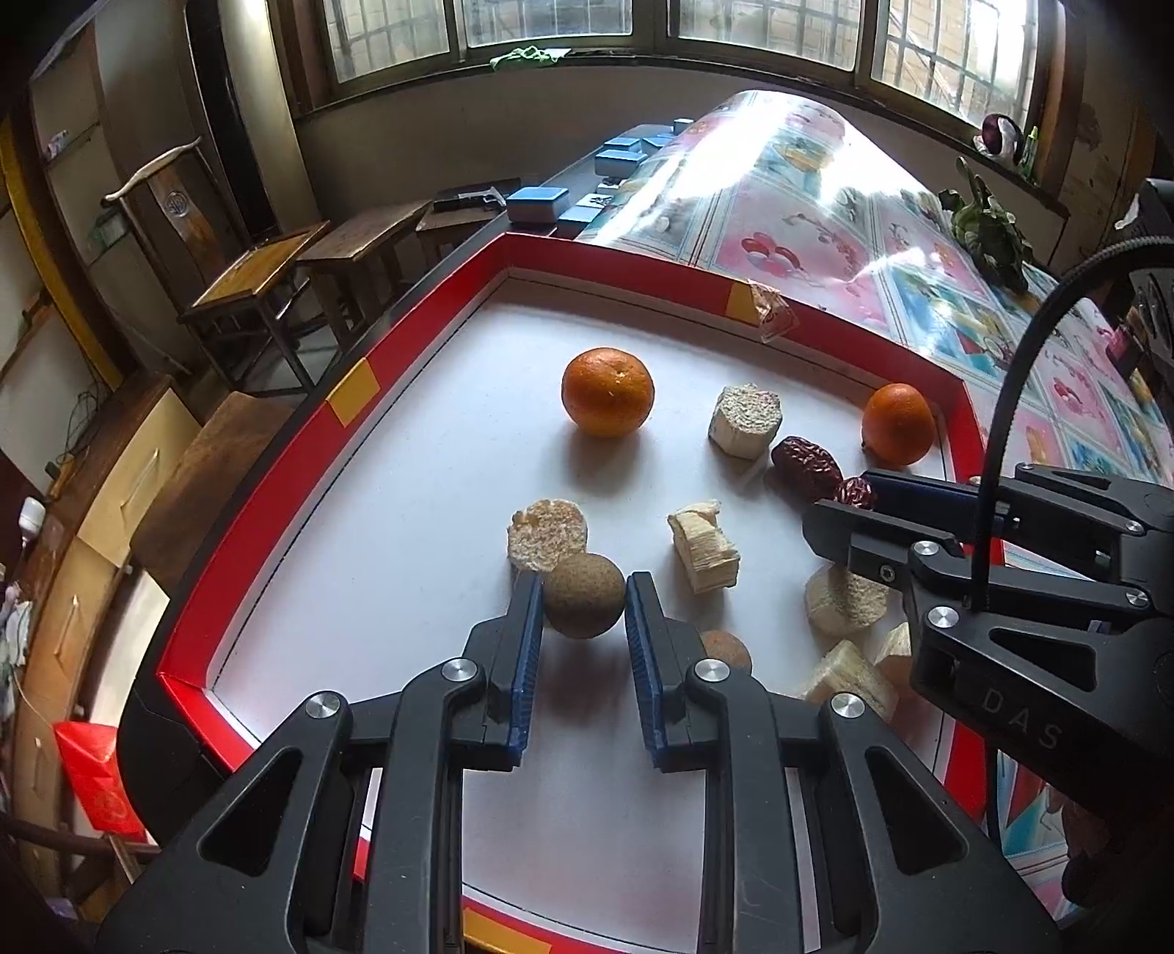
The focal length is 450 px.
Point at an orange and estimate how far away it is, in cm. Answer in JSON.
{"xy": [609, 392], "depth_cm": 15.0}
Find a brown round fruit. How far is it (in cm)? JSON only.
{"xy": [585, 588], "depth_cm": 11.3}
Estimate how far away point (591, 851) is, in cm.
9.5
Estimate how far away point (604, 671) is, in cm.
12.5
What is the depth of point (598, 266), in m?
0.22
